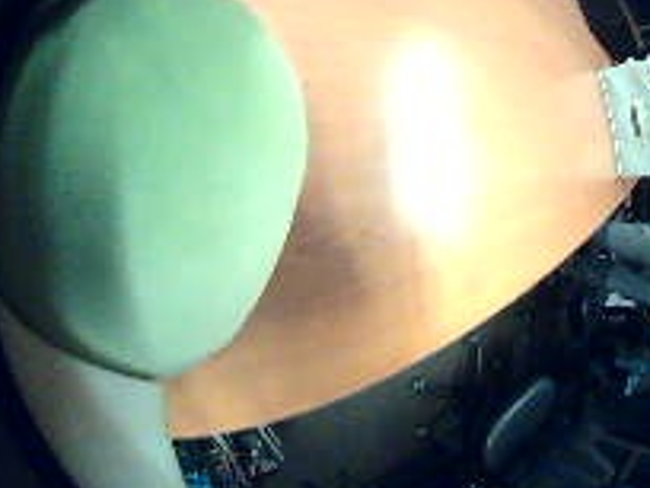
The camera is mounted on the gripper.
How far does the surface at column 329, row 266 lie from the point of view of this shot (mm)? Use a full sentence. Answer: The camera is separated from the surface at column 329, row 266 by 169 mm.
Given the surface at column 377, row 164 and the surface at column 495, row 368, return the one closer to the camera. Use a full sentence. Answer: Between the surface at column 377, row 164 and the surface at column 495, row 368, the one more in the foreground is the surface at column 377, row 164.
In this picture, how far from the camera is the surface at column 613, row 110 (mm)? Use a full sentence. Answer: The photo places the surface at column 613, row 110 at a depth of 240 mm.
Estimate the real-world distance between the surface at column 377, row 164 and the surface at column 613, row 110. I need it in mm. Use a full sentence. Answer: The actual distance between the surface at column 377, row 164 and the surface at column 613, row 110 is close to 763 mm.
